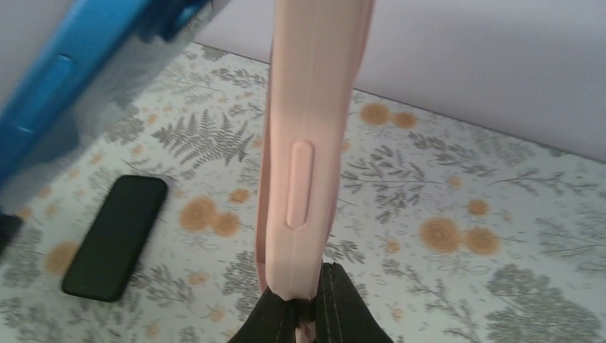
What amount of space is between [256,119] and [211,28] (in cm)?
19.9

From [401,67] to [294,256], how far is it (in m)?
0.38

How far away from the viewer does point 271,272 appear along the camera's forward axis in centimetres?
6.3

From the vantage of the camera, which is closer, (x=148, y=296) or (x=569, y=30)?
(x=569, y=30)

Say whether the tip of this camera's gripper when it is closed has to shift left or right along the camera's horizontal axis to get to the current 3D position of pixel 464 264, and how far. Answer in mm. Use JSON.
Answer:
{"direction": "right", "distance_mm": 159}

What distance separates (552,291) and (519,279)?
2.7 cm

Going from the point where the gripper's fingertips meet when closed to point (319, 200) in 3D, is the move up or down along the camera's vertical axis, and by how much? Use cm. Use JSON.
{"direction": "up", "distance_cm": 2.9}

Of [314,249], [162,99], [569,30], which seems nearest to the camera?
[314,249]

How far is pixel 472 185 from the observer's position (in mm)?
349

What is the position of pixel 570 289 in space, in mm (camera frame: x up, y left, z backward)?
(-108, -250, -285)

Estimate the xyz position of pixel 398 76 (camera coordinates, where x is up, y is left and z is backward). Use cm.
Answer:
(12.6, -12.2, -39.5)

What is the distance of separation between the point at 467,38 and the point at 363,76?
0.475ft

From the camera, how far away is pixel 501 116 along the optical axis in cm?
36.6

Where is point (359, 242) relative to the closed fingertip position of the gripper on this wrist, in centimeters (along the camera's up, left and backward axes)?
(-4.0, -5.8, -23.8)

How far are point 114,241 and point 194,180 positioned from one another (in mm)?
114

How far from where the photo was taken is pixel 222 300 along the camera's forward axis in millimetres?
320

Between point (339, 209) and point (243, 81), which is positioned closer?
point (339, 209)

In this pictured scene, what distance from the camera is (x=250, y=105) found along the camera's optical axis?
457 millimetres

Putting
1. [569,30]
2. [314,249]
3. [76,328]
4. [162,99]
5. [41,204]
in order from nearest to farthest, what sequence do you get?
1. [314,249]
2. [569,30]
3. [76,328]
4. [41,204]
5. [162,99]

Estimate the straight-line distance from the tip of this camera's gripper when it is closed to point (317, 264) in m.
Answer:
0.04

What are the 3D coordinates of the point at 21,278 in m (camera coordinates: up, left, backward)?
(-0.124, 0.337, -0.362)

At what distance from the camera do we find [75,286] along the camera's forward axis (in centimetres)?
33.6

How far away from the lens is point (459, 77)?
1.155 ft

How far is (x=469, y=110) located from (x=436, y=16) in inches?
5.17

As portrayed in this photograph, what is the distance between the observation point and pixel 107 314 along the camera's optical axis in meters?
0.33

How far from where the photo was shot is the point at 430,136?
390 millimetres

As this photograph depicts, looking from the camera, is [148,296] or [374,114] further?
[374,114]
